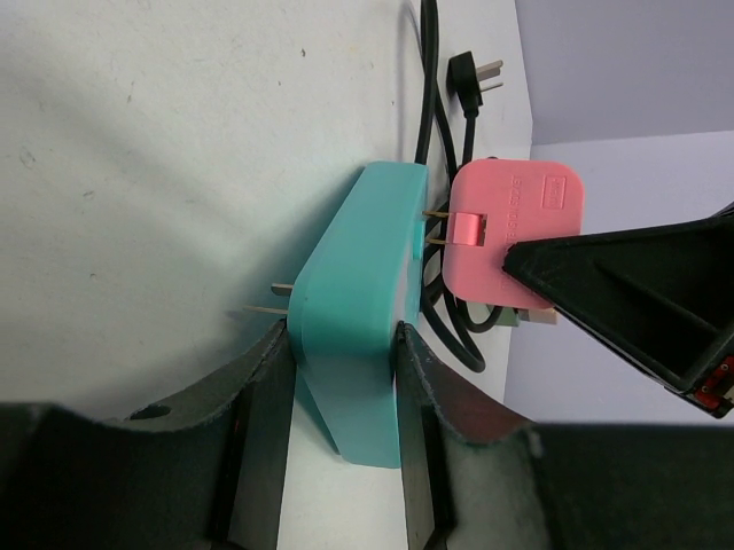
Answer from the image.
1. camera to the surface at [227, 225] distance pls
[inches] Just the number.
6
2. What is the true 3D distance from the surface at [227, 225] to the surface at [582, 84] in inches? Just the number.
28
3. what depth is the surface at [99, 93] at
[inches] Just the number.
4
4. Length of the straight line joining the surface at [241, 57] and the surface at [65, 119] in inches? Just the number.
3
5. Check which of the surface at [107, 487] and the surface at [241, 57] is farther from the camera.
surface at [241, 57]
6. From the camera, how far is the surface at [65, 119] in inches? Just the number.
4
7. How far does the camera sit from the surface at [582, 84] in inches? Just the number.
27
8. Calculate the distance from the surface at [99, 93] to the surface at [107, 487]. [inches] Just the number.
4
